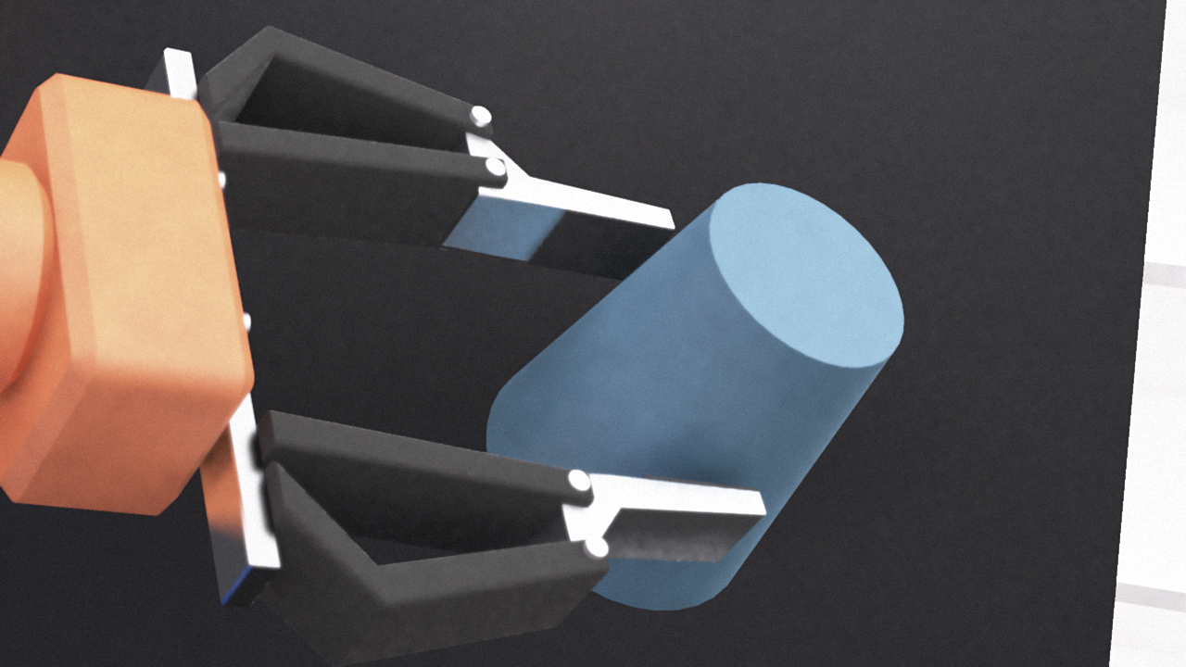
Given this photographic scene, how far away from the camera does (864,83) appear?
73.0 cm

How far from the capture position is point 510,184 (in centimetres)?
48.9

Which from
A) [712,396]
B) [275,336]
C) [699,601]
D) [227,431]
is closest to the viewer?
[227,431]

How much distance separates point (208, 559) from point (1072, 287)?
31.2 centimetres

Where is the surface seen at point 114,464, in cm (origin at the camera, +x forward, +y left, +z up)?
(40.8, 8.6, -2.4)

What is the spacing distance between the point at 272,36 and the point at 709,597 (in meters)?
0.158

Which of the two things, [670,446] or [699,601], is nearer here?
[670,446]

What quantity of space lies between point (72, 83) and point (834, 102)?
0.355m

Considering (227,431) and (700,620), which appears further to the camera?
(700,620)

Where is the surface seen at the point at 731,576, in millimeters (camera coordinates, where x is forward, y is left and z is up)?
(516, -31, -55)

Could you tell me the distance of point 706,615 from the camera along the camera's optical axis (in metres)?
0.798

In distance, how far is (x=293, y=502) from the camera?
40.2cm

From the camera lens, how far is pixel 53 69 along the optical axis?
2.082 feet

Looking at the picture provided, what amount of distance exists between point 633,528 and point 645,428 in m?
0.027

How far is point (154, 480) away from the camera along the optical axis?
415 mm

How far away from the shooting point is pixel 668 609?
1.660 feet

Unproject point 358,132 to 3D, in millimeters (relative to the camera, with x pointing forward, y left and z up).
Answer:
(491, 51, 44)

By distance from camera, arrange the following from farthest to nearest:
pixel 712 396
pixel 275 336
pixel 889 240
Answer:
1. pixel 889 240
2. pixel 275 336
3. pixel 712 396

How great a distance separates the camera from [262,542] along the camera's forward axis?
0.399 metres

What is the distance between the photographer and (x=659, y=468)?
0.477 meters

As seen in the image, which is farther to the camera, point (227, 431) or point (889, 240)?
point (889, 240)

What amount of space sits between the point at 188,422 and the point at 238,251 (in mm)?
280

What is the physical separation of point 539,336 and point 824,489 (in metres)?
0.130
